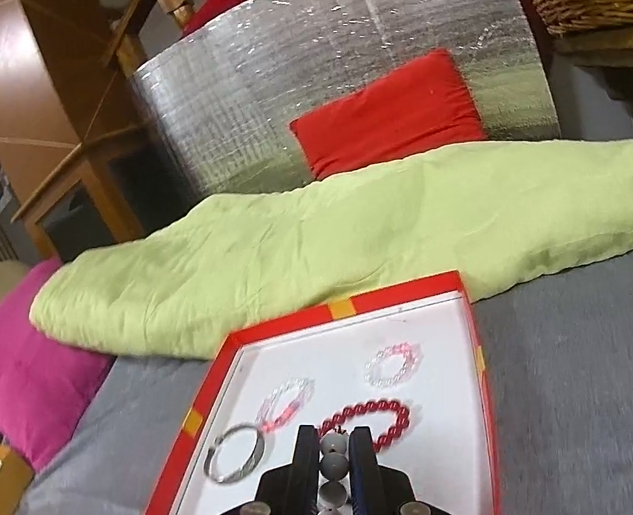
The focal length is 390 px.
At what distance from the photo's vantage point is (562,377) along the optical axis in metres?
0.23

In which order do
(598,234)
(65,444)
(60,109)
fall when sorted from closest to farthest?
(598,234)
(65,444)
(60,109)

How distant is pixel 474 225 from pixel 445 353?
14.2cm

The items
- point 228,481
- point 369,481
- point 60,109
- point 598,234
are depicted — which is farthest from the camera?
point 60,109

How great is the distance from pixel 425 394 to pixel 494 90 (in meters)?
0.77

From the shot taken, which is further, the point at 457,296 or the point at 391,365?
the point at 457,296

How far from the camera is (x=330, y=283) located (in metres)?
0.40

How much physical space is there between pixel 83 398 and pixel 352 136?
73.9 cm

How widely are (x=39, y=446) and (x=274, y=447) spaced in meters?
0.43

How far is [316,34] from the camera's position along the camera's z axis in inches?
31.95

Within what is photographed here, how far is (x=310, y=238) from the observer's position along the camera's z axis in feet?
1.44

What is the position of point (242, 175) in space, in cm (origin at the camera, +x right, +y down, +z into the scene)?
(-19.9, -22.7, 103.4)

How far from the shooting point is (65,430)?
0.46 metres

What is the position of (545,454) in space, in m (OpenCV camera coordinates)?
(0.141, 0.113, 0.182)

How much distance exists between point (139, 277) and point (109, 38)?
101.1 centimetres

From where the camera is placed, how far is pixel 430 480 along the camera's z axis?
198mm

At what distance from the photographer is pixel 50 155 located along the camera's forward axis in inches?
33.90

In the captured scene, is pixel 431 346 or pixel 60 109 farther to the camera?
pixel 60 109

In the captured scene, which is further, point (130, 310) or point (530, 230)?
point (130, 310)

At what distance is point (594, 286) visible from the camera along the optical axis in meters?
0.29

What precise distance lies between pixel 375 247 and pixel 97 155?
2.714 ft

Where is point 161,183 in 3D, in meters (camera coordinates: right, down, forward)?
(-0.447, -0.230, 1.053)

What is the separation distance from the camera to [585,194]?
302 mm
